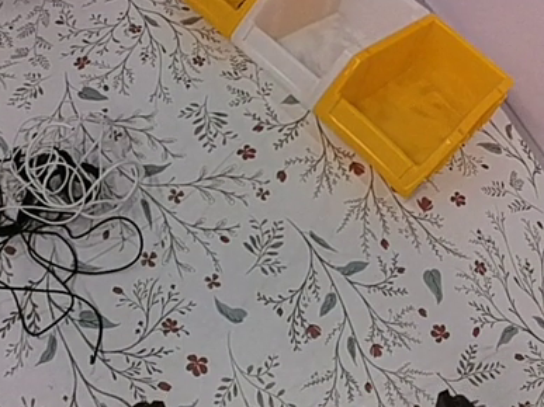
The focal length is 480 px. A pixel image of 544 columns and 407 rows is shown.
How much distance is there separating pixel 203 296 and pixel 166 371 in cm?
6.6

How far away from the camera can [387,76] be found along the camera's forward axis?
49.3 cm

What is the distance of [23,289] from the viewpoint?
343 millimetres

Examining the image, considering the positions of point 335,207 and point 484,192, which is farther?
point 484,192

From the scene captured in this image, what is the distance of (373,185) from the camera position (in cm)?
44.3

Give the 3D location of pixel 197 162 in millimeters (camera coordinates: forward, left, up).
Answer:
(427, 67, 37)

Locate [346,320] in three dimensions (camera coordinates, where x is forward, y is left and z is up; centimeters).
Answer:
(37.4, -5.9, -9.4)

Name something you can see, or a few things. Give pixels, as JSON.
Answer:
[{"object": "white cord", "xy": [68, 162]}]

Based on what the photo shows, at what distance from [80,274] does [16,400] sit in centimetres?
11.3

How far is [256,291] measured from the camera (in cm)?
37.5

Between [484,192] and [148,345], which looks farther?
[484,192]

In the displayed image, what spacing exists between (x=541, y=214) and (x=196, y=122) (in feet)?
1.228

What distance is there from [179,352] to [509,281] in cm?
30.4

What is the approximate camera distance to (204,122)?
0.451 m

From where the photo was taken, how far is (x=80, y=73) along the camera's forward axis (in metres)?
0.459

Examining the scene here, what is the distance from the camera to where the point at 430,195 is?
1.470 ft

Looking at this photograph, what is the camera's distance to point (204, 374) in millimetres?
337
